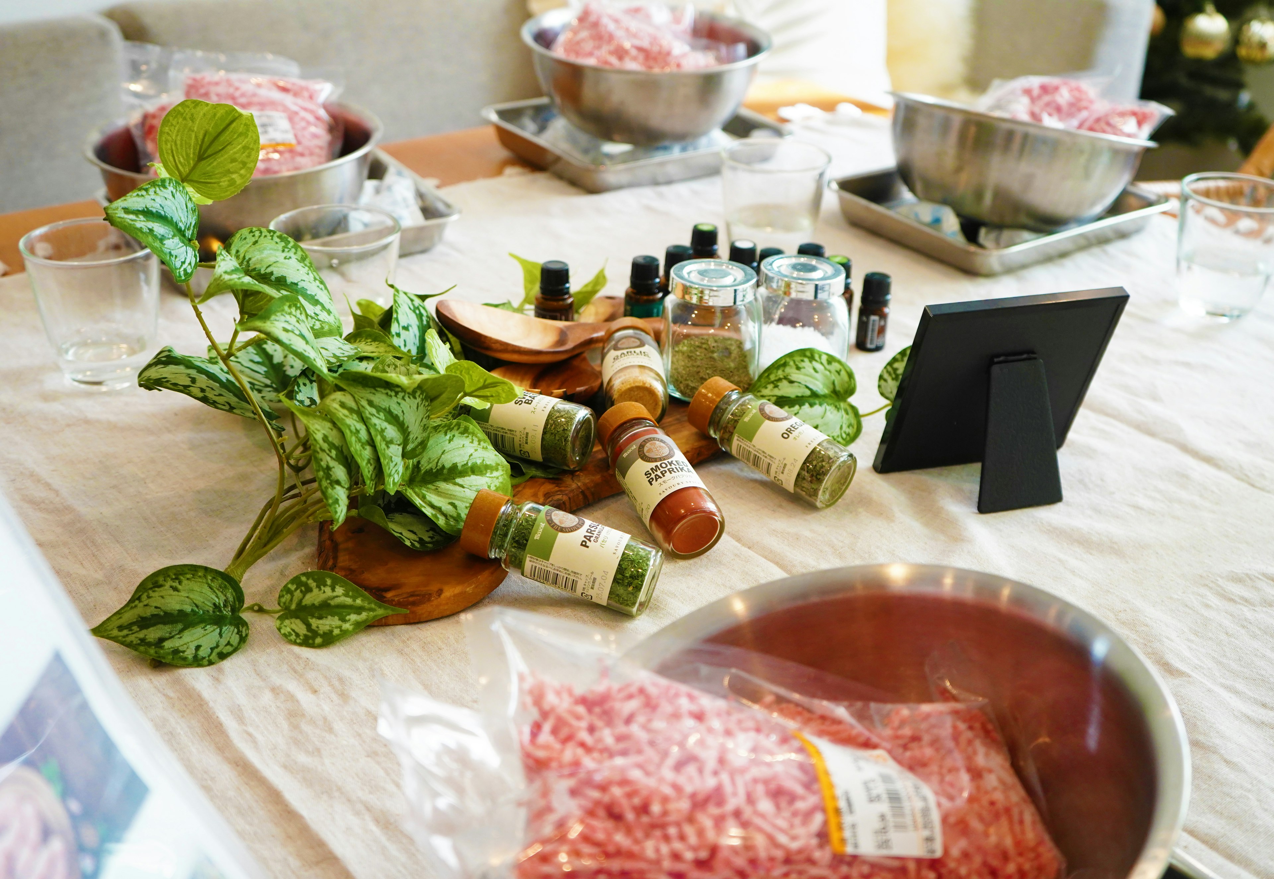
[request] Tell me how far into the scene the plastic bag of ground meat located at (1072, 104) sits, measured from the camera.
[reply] 121.8 cm, roughly.
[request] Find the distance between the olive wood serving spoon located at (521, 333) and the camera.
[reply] Depth: 97.9 cm.
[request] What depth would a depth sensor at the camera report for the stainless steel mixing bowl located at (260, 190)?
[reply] The depth is 110.6 cm.
